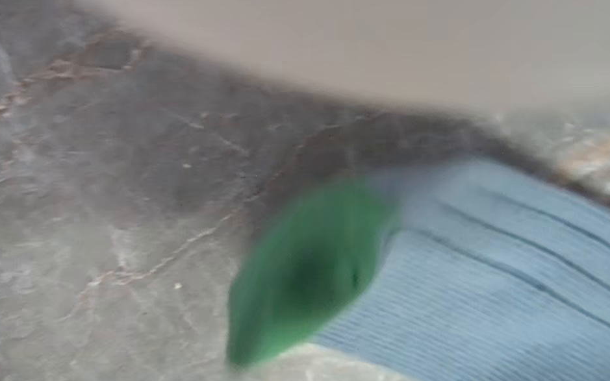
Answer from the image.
**Which is further off, the surface at (594, 364) or the surface at (468, 63)?
Options: the surface at (594, 364) | the surface at (468, 63)**
the surface at (594, 364)

**What's the 3D distance the surface at (181, 283) to the surface at (594, 364)?
Options: 6.1cm | 13.3cm | 64.1cm | 29.2cm**
13.3cm

**Please give distance of the surface at (124, 203) from the surface at (8, 291).
Options: 3.9cm | 5.6cm**
5.6cm

**what depth is the surface at (124, 203) at
Options: 13.4cm | 27.1cm**
13.4cm

**Between the surface at (316, 143) and the surface at (468, 63), what's the distance?
Options: 9.3cm | 4.5cm**
4.5cm

**Could you estimate how far the surface at (8, 291) is from the camera?
Options: 14.5cm | 9.3cm**
14.5cm

**Along the viewing direction, how far away is the surface at (181, 283)?
Options: 14.3cm | 7.7cm | 26.5cm | 4.1cm**
14.3cm

